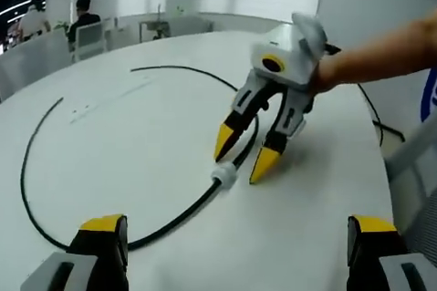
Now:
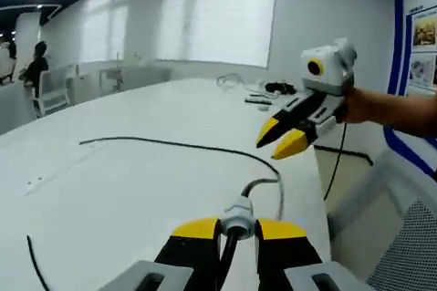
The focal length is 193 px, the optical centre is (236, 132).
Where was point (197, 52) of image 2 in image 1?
[243, 6]
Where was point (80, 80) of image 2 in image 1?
[119, 32]
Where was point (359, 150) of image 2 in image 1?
[396, 128]
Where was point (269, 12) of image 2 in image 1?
out of view
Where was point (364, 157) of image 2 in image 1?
[399, 135]
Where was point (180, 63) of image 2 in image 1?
[225, 16]
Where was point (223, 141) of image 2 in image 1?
hidden
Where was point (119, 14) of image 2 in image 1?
out of view
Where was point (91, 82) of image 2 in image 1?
[131, 33]
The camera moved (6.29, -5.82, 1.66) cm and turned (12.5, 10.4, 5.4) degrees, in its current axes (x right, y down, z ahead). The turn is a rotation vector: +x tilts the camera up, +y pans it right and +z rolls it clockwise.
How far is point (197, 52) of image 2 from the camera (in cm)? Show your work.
Match in image 1: (243, 6)
Lens distortion: too large to triangulate
Depth by eye ≈ 250.0 cm
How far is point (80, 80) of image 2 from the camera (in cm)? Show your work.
Match in image 1: (119, 32)
Lens distortion: too large to triangulate
Depth by eye ≈ 242.0 cm
